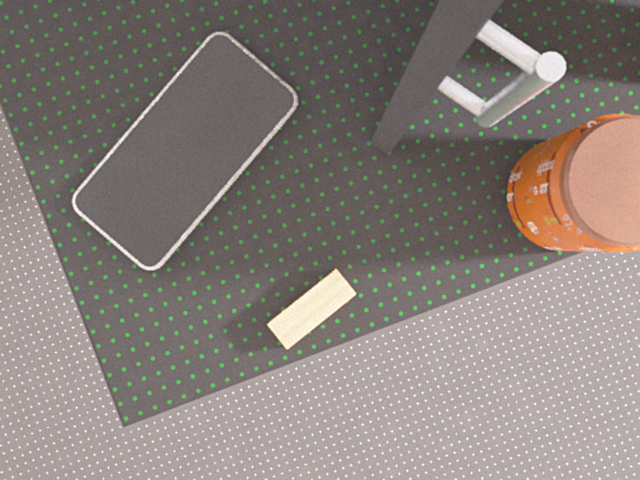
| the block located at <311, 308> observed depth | 65.8 cm. |
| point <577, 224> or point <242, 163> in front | Point <577, 224>. |
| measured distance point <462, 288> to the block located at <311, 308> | 10.1 cm. |
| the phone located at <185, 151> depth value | 67.0 cm. |
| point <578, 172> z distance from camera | 52.5 cm. |
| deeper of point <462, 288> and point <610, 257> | Point <610, 257>. |
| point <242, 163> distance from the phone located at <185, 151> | 3.8 cm. |
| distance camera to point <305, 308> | 65.8 cm. |
